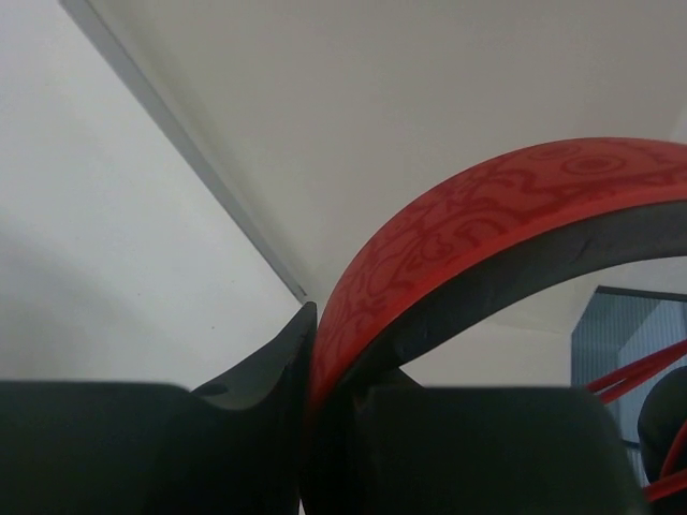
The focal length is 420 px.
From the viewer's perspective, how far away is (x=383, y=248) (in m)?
0.087

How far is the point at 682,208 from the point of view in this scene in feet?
0.208

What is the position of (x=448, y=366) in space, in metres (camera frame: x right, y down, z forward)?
(0.205, 0.206, 0.825)

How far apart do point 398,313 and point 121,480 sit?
0.161 feet

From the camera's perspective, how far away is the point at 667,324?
7.559 ft

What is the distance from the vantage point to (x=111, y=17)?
1.406ft

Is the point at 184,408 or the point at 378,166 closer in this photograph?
the point at 184,408

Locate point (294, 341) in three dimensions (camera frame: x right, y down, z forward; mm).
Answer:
(-12, 19, 100)

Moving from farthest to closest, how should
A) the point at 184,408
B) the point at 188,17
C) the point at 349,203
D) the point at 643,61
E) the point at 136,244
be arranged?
the point at 349,203
the point at 136,244
the point at 188,17
the point at 643,61
the point at 184,408

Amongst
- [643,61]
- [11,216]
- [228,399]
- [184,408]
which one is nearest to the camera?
[184,408]

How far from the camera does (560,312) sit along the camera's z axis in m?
0.745

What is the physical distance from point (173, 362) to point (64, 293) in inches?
7.48

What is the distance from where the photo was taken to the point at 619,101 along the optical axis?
35.1 centimetres

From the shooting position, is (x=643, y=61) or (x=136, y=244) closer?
(x=643, y=61)

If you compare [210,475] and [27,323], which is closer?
[210,475]

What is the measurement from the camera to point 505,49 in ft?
1.100

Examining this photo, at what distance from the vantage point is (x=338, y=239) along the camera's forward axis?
2.230 feet

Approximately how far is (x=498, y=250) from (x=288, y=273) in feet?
2.623

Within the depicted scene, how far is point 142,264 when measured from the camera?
1.655ft

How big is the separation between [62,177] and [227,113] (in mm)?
192

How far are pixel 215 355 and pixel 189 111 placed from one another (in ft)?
1.181

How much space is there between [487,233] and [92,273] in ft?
1.553

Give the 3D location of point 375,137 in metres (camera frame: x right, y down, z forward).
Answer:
(0.035, -0.136, 0.464)
